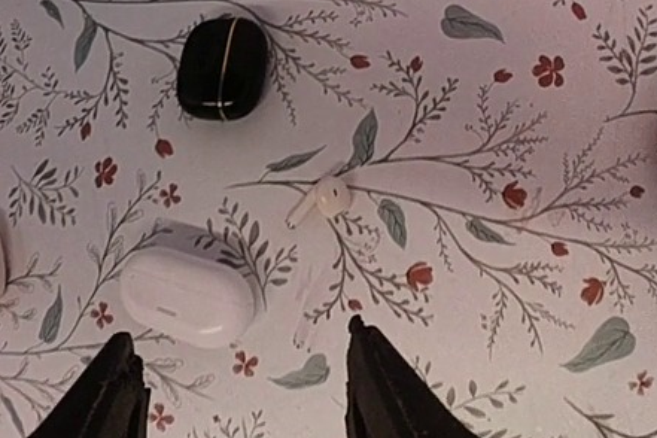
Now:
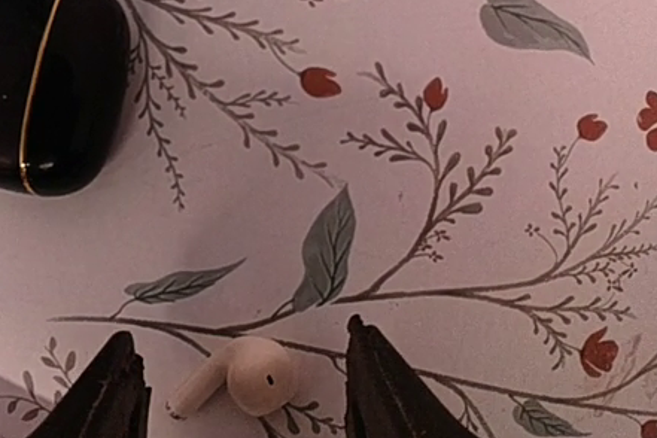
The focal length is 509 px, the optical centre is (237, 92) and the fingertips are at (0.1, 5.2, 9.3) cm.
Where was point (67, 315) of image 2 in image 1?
[234, 183]
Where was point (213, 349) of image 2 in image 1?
[309, 189]
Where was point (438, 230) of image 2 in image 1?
[418, 127]
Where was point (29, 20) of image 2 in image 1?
[218, 37]
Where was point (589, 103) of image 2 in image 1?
[501, 63]
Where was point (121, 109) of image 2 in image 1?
[264, 80]
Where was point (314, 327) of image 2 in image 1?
[359, 177]
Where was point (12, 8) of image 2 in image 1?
[207, 33]
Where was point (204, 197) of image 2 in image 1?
[305, 118]
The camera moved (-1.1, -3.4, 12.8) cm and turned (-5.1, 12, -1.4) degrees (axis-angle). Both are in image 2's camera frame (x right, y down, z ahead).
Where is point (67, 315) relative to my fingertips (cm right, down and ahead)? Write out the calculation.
In image 1: (234, 183)
Lens distortion: too large to triangulate
Depth ≈ 11.4 cm
Right of the camera ≈ -4.2 cm
Down from the camera ≈ 5.6 cm
Offset = (right, down, depth) − fingertips = (-4.2, 5.6, 11.4) − (0.1, 5.2, 9.3) = (-4.3, 0.4, 2.1) cm
Between the fingers? no
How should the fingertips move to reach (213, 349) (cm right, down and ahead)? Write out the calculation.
In image 1: (309, 189)
Lens distortion: too large to triangulate
Depth ≈ 10.6 cm
Right of the camera ≈ -0.5 cm
Down from the camera ≈ 5.9 cm
Offset = (right, down, depth) − fingertips = (-0.5, 5.9, 10.6) − (0.1, 5.2, 9.3) = (-0.6, 0.7, 1.3) cm
Between the fingers? maybe
